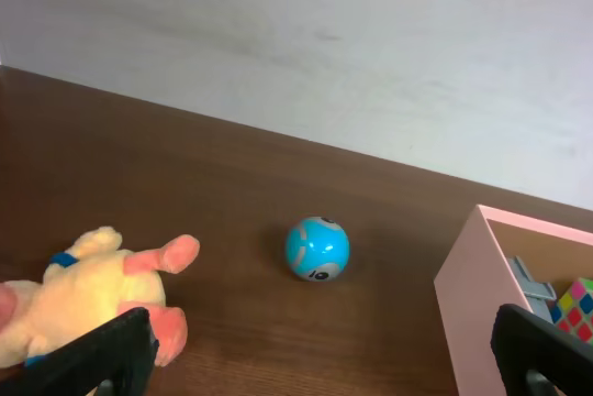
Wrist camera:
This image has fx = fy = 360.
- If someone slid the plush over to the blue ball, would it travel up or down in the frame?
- Up
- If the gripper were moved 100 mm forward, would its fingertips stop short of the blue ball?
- Yes
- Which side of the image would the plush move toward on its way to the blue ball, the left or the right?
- Right
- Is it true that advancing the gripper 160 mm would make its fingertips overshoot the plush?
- Yes
